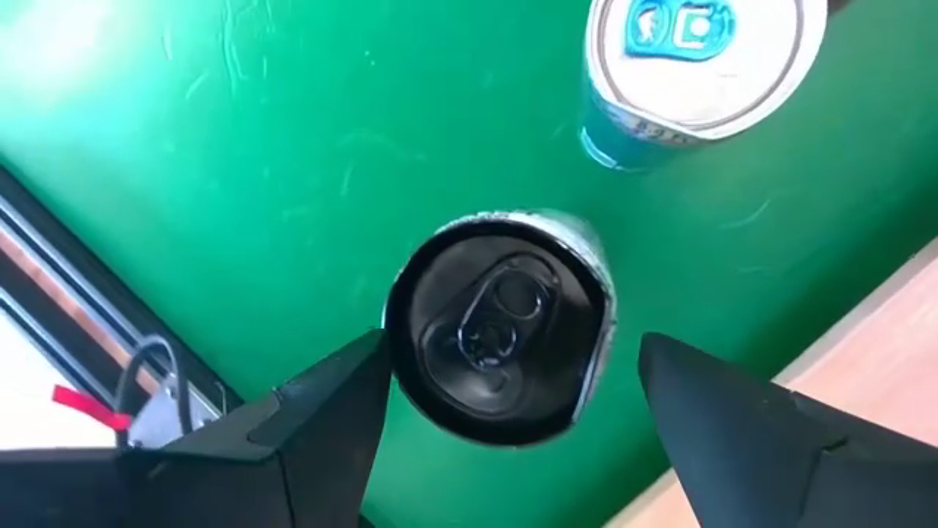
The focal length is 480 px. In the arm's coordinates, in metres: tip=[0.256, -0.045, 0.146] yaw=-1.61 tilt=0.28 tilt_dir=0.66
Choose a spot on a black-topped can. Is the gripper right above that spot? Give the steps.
Black-topped can: at (499, 349)
Where the gripper would land: (517, 351)
Gap right in the image ≈ -0.005 m
Gap up in the image ≈ 0.000 m
Image right, in the arm's axes = (cos(yaw), sin(yaw)) = (cos(-1.61), sin(-1.61)) = (-0.039, -0.999)
Image up, in the arm's axes = (-sin(yaw), cos(yaw)) = (0.999, -0.039)
Move = gap right * image right + gap up * image up = -0.005 * (-0.039, -0.999) + 0.000 * (0.999, -0.039) = (0.000, 0.005) m
Goal = tip + move = (0.256, -0.045) + (0.000, 0.005) = (0.256, -0.040) m
Distance to move = sqrt(0.000^2 + 0.005^2) = 0.005 m
Lined up (within 0.02 m)? 0.005 < 0.02, so yes
